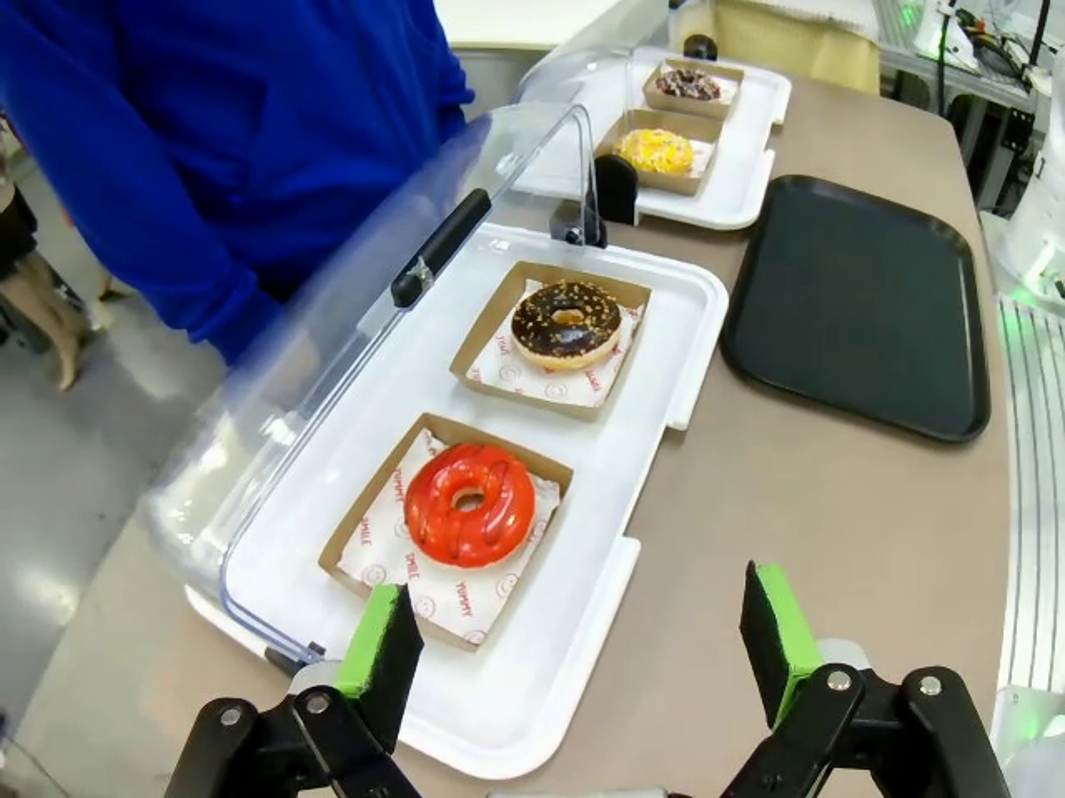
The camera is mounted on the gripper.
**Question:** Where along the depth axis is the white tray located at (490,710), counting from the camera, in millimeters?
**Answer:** 348 mm

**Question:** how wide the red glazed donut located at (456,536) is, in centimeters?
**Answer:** 8.9 cm

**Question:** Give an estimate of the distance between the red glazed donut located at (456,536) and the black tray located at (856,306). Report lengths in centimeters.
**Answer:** 43.7 cm

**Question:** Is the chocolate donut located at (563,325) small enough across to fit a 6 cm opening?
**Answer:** no

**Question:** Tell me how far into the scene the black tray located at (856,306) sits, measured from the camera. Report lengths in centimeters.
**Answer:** 53.2 cm

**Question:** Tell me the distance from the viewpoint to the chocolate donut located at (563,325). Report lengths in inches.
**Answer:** 19.7 in

